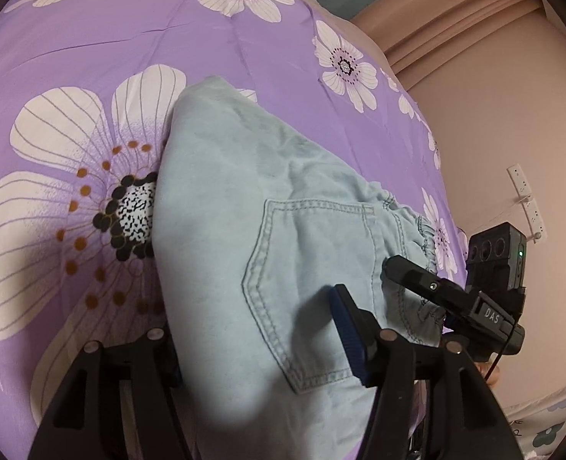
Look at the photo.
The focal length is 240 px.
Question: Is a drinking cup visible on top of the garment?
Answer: No, there is no drinking cup on the garment.

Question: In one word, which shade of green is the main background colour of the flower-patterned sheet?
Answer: Purple

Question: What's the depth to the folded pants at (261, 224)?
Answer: It's roughly 11.2 centimeters from the lens.

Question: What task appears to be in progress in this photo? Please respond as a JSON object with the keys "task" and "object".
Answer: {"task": "folding or handling clothing", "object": "pale blue-grey garment with a stitched pocket"}

